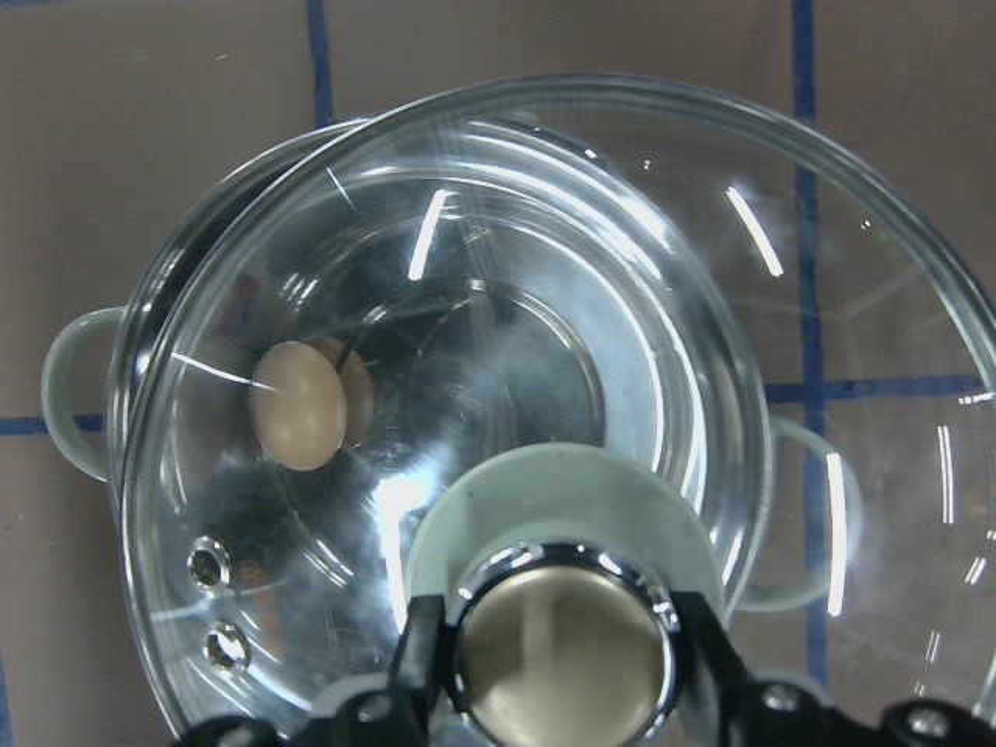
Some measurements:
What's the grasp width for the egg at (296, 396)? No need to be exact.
3 centimetres

